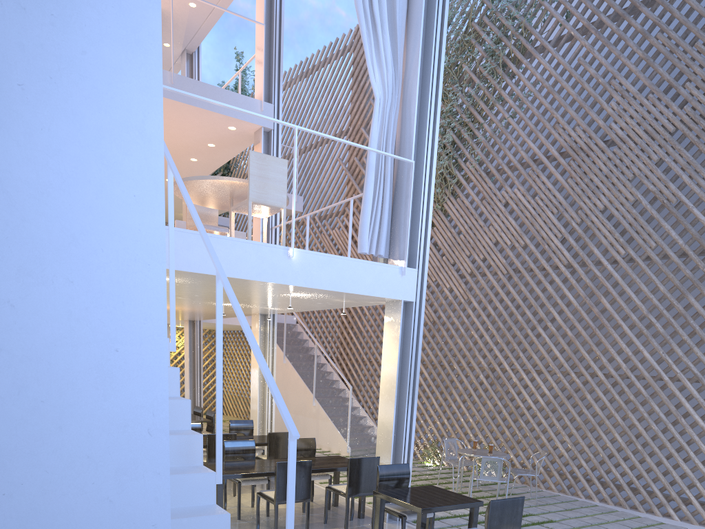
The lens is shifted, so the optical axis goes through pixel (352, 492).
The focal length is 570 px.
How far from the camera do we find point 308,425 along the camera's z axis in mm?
5937

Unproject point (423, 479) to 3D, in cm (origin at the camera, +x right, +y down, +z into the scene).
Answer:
(57, -10, 454)

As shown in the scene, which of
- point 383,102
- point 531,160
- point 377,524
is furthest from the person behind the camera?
point 531,160

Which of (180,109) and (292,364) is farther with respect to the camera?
(292,364)

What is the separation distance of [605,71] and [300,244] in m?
3.64

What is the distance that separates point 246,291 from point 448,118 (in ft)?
10.1

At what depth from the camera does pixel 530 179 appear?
4.30 meters

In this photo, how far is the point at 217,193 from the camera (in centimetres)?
298

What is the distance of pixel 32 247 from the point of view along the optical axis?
518 mm

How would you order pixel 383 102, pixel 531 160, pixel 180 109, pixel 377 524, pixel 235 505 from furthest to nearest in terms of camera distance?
pixel 531 160 → pixel 180 109 → pixel 235 505 → pixel 383 102 → pixel 377 524

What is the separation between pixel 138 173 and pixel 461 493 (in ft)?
12.2

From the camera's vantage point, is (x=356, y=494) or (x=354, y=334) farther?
(x=354, y=334)

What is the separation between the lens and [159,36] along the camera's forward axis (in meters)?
0.54

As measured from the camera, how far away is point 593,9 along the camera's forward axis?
12.5 ft

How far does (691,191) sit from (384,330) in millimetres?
2196

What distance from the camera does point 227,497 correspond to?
3.64 meters

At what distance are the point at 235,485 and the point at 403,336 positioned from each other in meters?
1.43

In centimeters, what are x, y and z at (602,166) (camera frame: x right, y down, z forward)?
(171, -223, 387)

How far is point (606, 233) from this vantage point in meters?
3.89

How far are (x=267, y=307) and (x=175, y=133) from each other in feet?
5.92

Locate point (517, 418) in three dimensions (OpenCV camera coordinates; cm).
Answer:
(134, -60, 460)

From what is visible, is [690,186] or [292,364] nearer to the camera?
[690,186]

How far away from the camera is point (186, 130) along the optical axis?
14.3 ft
